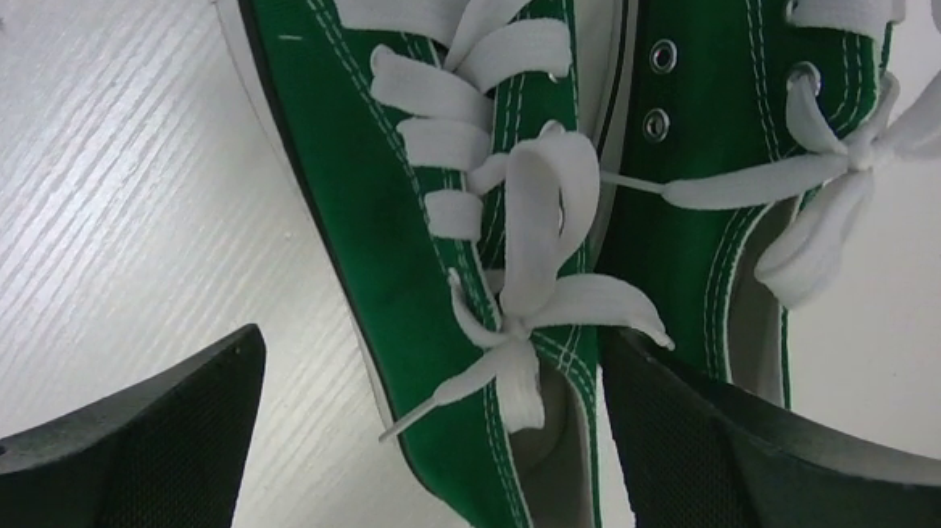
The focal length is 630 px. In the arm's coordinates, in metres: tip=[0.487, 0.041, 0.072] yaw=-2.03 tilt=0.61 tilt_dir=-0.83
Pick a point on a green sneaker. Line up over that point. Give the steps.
Green sneaker: at (410, 21)
Going straight down, the gripper lands at: (424, 331)
Error right in the picture ≈ -0.004 m
Error up in the picture ≈ 0.069 m
Picture right, in the arm's axes = (cos(yaw), sin(yaw)) = (cos(-2.03), sin(-2.03)) = (-0.443, -0.896)
Picture up, in the arm's axes = (-sin(yaw), cos(yaw)) = (0.896, -0.443)
Move = error right × picture right + error up × picture up = -0.004 × (-0.443, -0.896) + 0.069 × (0.896, -0.443) = (0.064, -0.027) m
Goal = tip + move = (0.487, 0.041) + (0.064, -0.027) = (0.551, 0.014) m
Length of the move = √(0.064² + (-0.027)²) = 0.069 m
Lined up already (within 0.02 m)? 0.069 ≥ 0.02, so no
